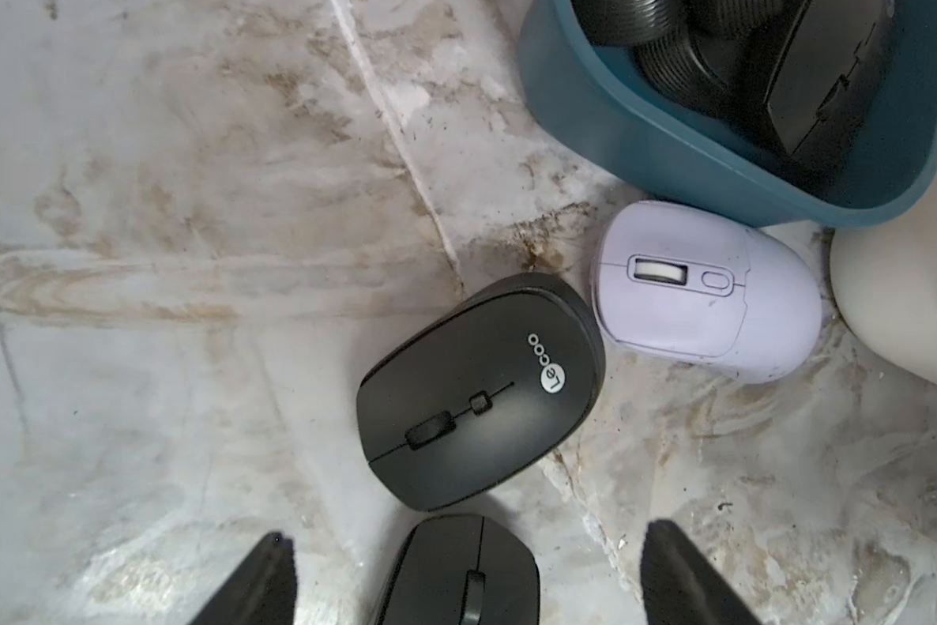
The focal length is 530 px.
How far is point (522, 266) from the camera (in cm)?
22.2
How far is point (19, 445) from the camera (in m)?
0.173
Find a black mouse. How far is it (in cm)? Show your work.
Pixel: (487, 388)
Opposite edges: (371, 468), (593, 316)
Apparent size = sqrt((593 - 371)^2 + (468 - 316)^2) = 269 px
Real size ≈ 9.4 cm
Depth = focal length * real size / apparent size = 530 * 9.4 / 269 = 18.5 cm
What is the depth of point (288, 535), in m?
0.188
